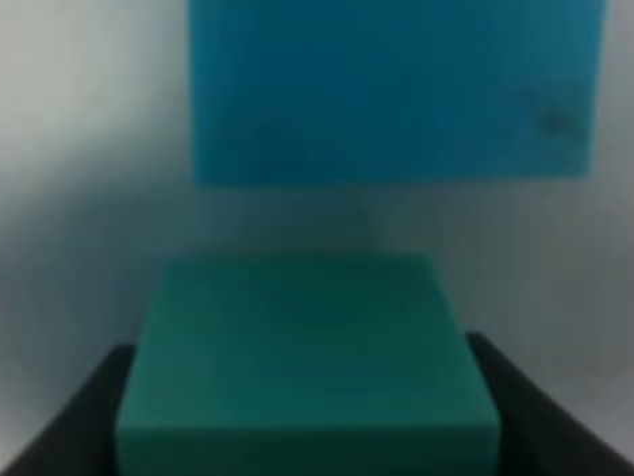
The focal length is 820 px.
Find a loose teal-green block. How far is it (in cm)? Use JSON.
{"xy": [307, 368], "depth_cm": 9.3}
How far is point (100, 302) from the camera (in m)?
0.127
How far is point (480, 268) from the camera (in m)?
0.124
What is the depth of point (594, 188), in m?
0.120
